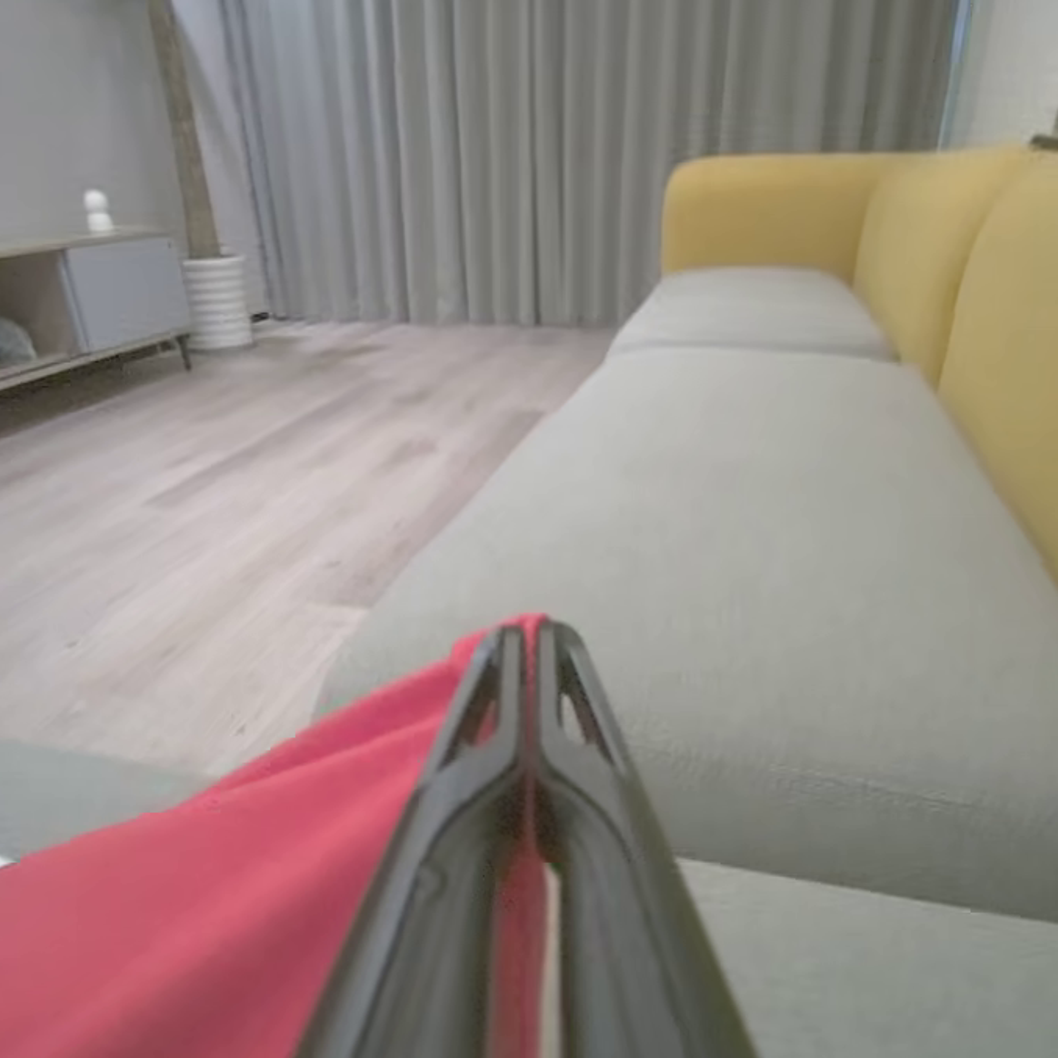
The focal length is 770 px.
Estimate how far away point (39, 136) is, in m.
2.48
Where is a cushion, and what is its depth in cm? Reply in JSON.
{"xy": [752, 316], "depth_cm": 161.7}
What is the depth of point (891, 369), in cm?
122.2
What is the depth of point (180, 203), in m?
3.06
